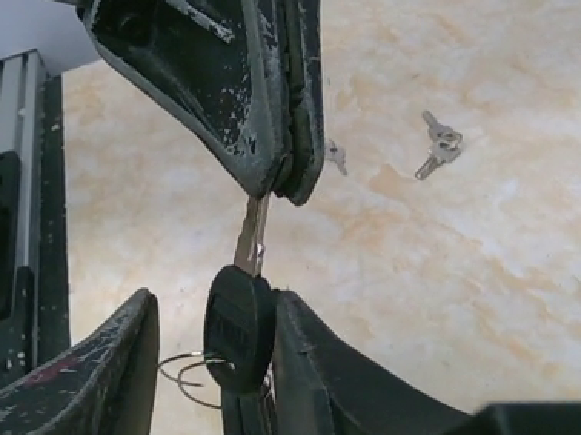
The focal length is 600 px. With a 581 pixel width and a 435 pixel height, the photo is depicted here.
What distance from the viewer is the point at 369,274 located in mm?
387

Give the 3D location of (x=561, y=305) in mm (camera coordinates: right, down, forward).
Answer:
(152, 49, 352)

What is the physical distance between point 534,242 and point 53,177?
39.0 cm

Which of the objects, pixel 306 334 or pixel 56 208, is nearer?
pixel 306 334

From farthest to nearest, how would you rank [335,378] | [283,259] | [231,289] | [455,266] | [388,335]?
[283,259], [455,266], [388,335], [231,289], [335,378]

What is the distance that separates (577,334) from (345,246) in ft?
0.471

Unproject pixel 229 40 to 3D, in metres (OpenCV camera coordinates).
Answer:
(-0.014, -0.039, 0.134)

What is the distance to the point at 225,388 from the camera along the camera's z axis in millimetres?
135

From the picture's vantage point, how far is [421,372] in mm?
334

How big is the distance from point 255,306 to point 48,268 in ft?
1.190

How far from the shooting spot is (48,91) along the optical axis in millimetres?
634

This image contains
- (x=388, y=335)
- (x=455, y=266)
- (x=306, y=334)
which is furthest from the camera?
(x=455, y=266)

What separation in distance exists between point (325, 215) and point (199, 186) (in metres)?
0.108

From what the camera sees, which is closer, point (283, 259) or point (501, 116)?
point (283, 259)

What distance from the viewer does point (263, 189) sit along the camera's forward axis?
4.92 inches

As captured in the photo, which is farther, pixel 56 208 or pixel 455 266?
pixel 56 208

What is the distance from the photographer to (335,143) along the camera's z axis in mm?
484

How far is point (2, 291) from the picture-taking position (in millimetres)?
408

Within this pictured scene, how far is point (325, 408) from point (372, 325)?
0.287m

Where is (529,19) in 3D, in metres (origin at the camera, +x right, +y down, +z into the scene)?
(0.215, -0.179, 0.565)

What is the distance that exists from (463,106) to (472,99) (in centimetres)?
1.1

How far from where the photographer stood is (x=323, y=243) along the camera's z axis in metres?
0.411

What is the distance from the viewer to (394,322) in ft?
1.181
